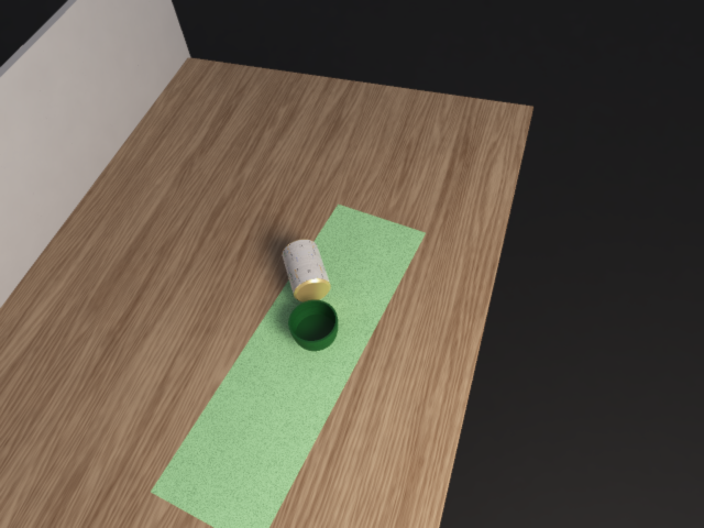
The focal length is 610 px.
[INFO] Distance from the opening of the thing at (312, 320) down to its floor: 4 cm
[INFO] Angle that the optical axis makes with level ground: 54°
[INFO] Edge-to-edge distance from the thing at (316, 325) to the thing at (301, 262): 2 cm
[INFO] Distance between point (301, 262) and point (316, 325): 12 cm
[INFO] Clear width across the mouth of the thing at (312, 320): 9 cm
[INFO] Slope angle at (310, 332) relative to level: 0°
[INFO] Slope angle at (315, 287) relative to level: 89°
